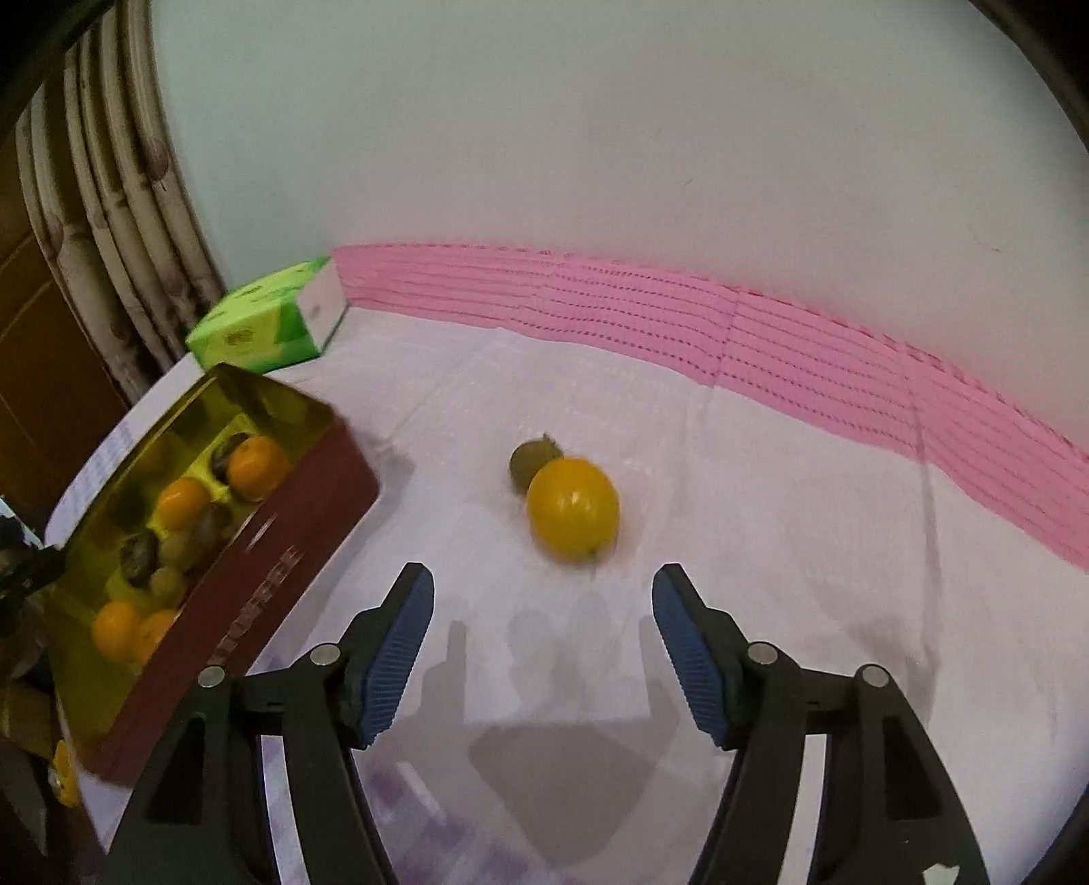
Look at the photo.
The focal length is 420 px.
I'm about to grab the yellow fruit at column 572, row 505. How wide is it? About 34 mm.
Say the depth of the yellow fruit at column 572, row 505. The depth is 150 mm.
